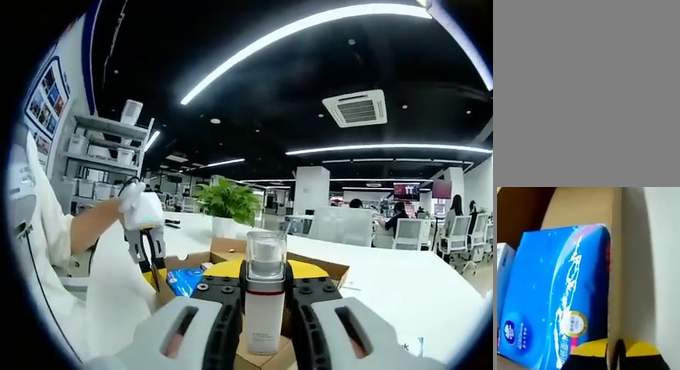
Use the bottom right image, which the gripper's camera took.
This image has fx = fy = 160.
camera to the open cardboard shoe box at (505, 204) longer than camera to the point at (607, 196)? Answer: no
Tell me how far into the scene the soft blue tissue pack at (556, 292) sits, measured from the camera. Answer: 11.7 centimetres
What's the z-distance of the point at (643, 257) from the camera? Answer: 16.9 centimetres
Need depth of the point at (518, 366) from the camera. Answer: 10.5 centimetres
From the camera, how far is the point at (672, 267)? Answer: 15.4 centimetres
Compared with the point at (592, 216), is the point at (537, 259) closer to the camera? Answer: yes
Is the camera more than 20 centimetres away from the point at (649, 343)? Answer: no
